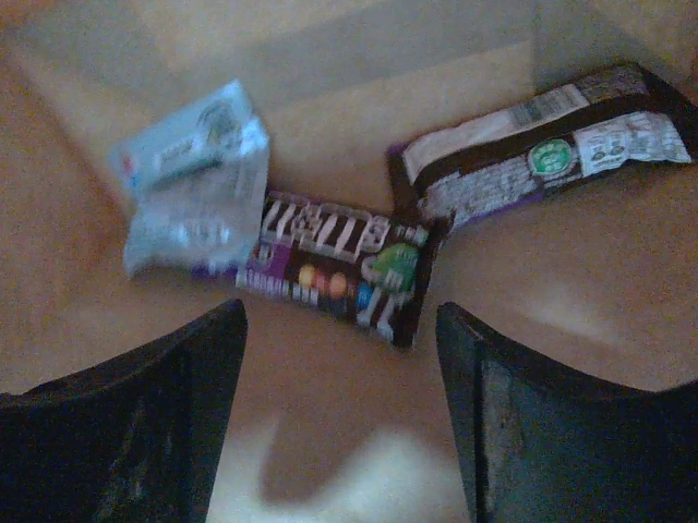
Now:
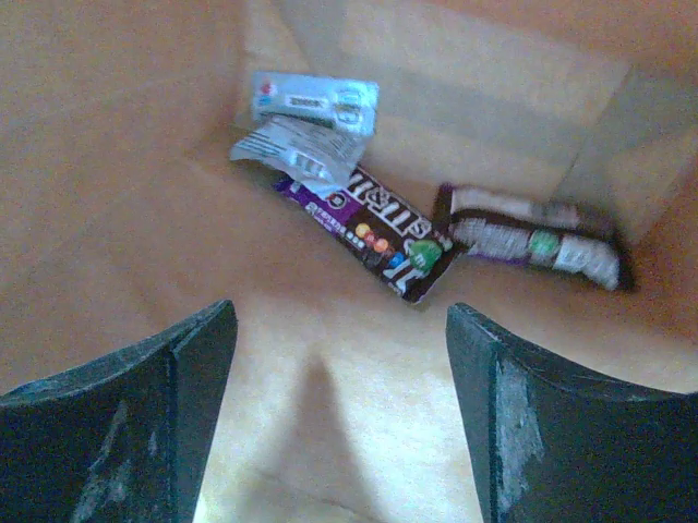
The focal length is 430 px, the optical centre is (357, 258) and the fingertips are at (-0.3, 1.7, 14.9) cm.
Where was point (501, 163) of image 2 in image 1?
[443, 81]
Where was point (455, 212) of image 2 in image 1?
[416, 181]
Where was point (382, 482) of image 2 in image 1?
out of view
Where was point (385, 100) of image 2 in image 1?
[259, 93]
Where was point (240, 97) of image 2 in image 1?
[111, 191]
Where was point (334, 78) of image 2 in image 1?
[188, 105]
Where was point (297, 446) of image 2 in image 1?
out of view
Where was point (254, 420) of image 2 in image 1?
out of view
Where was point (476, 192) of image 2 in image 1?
[431, 137]
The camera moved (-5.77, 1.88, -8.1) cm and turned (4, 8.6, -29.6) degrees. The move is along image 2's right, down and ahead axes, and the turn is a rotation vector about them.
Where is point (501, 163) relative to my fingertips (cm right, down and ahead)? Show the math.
Match in image 1: (443, 81)
Lens distortion: small
Without the rotation = (443, 81) rotated by (-4, -8.6, 29.6) degrees = (443, 165)
Shift in x = 443 - 501 = -58 px
Pixels from centre = 443 - 357 = 86 px
Depth = (focal length · move right - pixels from centre · move ahead) / shift = (430 · (-5.77) - 86 · (-8.1)) / (-58) = (-2481.1 - (-696.6)) / (-58) = -1784.5 / (-58) = 30.8 cm
Right of the camera = (x - centre x) · depth / focal length = (501 - 357) · 30.8 / 430 = 10.3 cm
Down from the camera = (y - centre y) · depth / focal length = (163 - 258) · 30.8 / 430 = -6.8 cm
Offset = (right, down, depth) - fingertips = (10.3, -6.8, 30.8) - (-0.3, 1.7, 14.9) = (10.6, -8.5, 15.9) cm
Would closing now pinch that exact spot? no
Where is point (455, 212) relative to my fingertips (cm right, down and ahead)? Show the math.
Match in image 1: (416, 181)
Lens distortion: small
Without the rotation = (416, 181) rotated by (-4, -8.6, 29.6) degrees = (376, 233)
Shift in x = 376 - 455 = -79 px
Pixels from centre = 376 - 357 = 19 px
Depth = (focal length · move right - pixels from centre · move ahead) / shift = (430 · (-5.77) - 19 · (-8.1)) / (-79) = (-2481.1 - (-153.9)) / (-79) = -2327.2 / (-79) = 29.5 cm
Right of the camera = (x - centre x) · depth / focal length = (455 - 357) · 29.5 / 430 = 6.7 cm
Down from the camera = (y - centre y) · depth / focal length = (212 - 258) · 29.5 / 430 = -3.2 cm
Offset = (right, down, depth) - fingertips = (6.7, -3.2, 29.5) - (-0.3, 1.7, 14.9) = (7.0, -4.9, 14.6) cm
Would closing now pinch that exact spot? no
